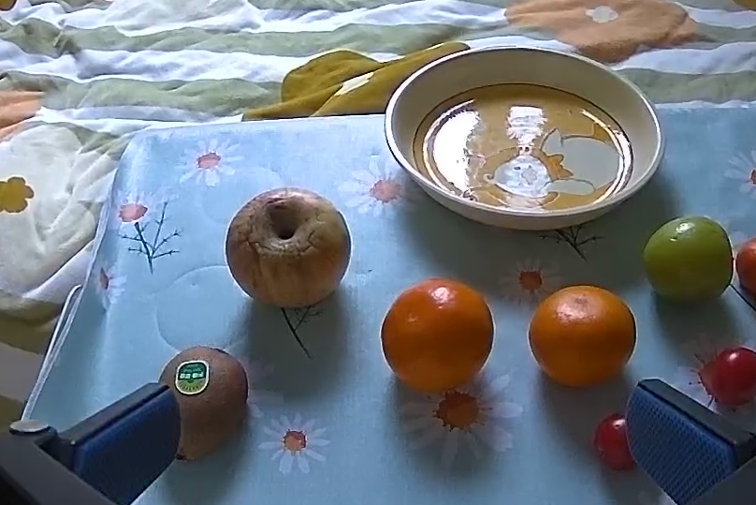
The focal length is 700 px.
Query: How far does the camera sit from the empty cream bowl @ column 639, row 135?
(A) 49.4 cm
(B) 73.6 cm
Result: A
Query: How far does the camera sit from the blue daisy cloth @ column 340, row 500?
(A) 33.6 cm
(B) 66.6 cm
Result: A
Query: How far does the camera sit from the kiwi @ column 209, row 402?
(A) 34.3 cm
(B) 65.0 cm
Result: A
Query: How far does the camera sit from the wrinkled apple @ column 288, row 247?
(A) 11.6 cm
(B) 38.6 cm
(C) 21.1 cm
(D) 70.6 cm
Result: B
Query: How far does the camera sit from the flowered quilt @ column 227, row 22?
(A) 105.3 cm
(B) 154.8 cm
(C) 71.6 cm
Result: A
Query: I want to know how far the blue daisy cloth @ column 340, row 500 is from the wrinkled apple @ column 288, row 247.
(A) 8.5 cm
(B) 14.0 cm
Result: B
